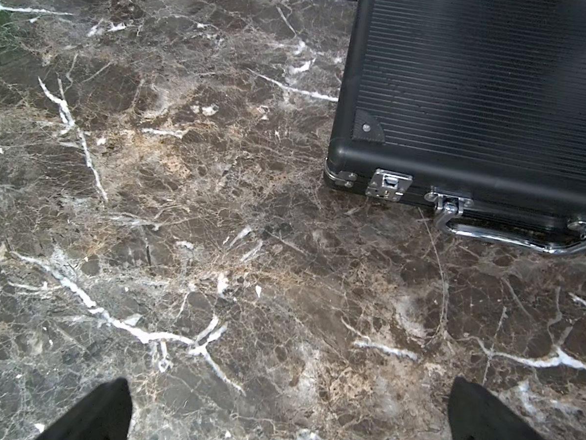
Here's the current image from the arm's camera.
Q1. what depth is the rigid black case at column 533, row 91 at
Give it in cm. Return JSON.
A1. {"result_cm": 25.9}

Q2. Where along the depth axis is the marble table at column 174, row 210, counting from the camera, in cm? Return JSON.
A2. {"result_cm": 29.4}

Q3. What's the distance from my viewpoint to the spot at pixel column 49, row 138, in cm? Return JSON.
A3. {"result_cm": 31.6}

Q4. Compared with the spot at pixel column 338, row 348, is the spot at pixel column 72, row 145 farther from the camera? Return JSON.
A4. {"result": true}

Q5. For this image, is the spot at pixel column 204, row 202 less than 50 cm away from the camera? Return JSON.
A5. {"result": true}

